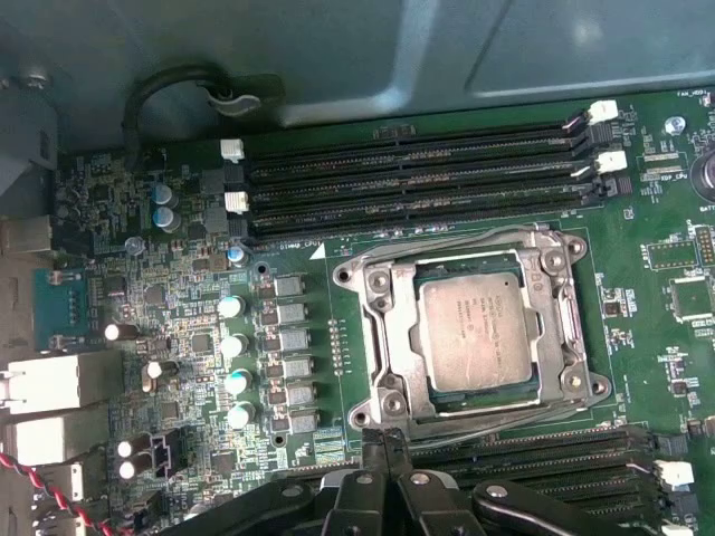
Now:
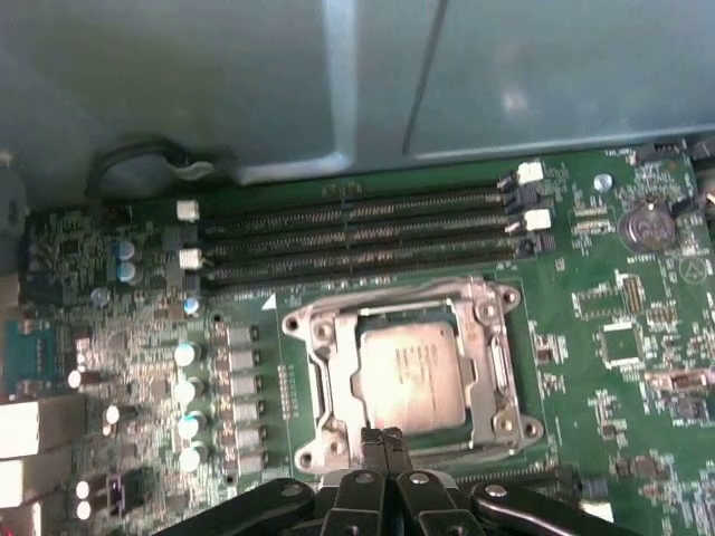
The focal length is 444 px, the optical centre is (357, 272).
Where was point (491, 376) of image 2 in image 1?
[558, 330]
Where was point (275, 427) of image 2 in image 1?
[326, 384]
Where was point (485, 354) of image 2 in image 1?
[552, 307]
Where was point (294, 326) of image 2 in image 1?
[345, 278]
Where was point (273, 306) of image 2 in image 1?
[322, 256]
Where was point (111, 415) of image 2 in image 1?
[152, 370]
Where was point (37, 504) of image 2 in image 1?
[77, 464]
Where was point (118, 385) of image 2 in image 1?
[157, 341]
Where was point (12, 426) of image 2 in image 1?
[48, 380]
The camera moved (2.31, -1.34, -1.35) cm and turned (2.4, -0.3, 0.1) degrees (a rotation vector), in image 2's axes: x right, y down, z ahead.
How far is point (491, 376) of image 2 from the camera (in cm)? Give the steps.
Same point in image 1: (558, 330)
Lens distortion: small
Corrected for the turn = (558, 330) rotated by (-2.4, 0.3, -0.1) degrees = (562, 349)
Parallax in x = 562 - 491 = 71 px
Pixels from centre = 562 - 357 = 205 px
Depth = (focal length * move right - pixels from centre * move ahead) / parallax = (444 * 2.31 - 205 * (-1.35)) / 71 = (1025.64 - (-276.75)) / 71 = 1302.39 / 71 = 18.3 cm
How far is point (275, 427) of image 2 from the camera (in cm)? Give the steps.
Same point in image 1: (326, 384)
Lens distortion: small
Corrected for the turn = (326, 384) rotated by (-2.4, 0.3, -0.1) degrees = (328, 404)
Parallax in x = 328 - 275 = 53 px
Pixels from centre = 328 - 357 = -29 px
Depth = (focal length * move right - pixels from centre * move ahead) / parallax = (444 * 2.31 - (-29) * (-1.35)) / 53 = (1025.64 - 39.15) / 53 = 986.49 / 53 = 18.6 cm
